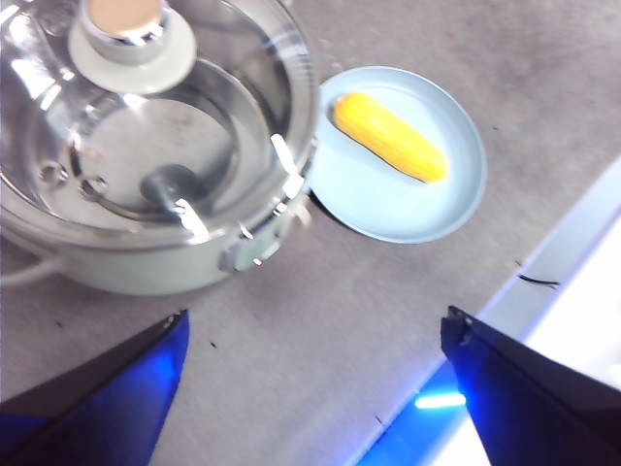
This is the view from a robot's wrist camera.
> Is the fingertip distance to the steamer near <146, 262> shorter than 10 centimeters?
no
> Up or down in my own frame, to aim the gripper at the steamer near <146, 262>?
down
